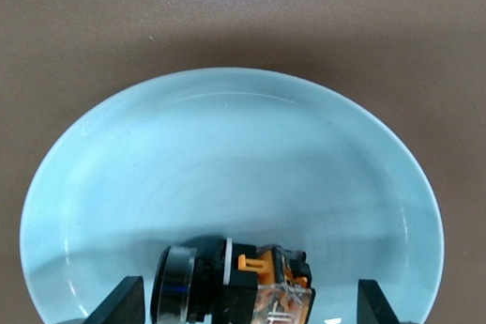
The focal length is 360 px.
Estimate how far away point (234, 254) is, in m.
0.16
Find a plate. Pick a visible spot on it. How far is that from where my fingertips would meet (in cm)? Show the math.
Where the fingertips would meet: at (254, 287), depth ≈ 16.4 cm
Plate: at (251, 156), depth ≈ 15.9 cm
Ahead = object depth − fingertip depth = 15.9 − 16.4 = -0.5 cm
Right of the fingertips ≈ -0.1 cm
Down from the fingertips ≈ -5.9 cm
Straight-line distance = √(ahead² + right² + down²) = √((-0.5)² + (-0.1)² + (-5.9)²) = 5.9 cm
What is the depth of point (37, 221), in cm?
15.1
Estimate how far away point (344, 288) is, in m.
0.18
